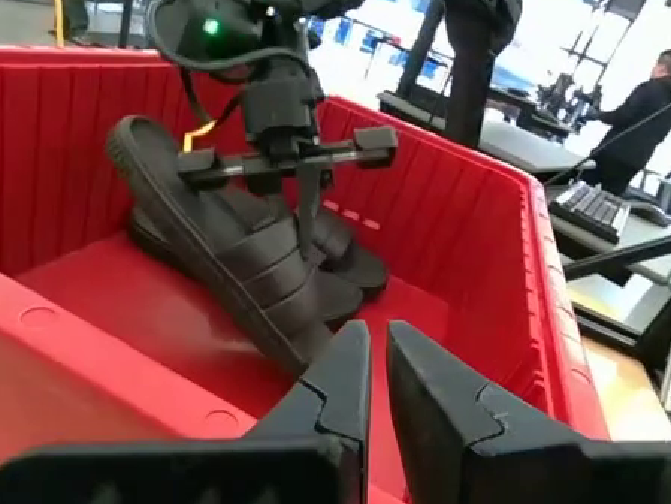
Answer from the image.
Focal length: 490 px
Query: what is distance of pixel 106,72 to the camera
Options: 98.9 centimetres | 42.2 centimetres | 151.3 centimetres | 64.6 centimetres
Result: 42.2 centimetres
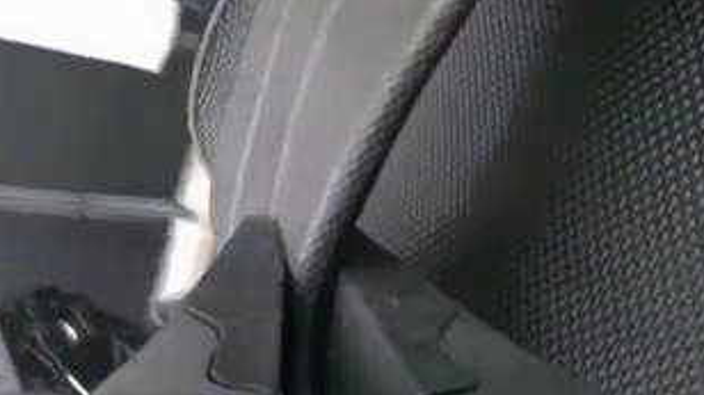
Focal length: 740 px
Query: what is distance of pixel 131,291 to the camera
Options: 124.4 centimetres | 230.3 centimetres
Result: 230.3 centimetres
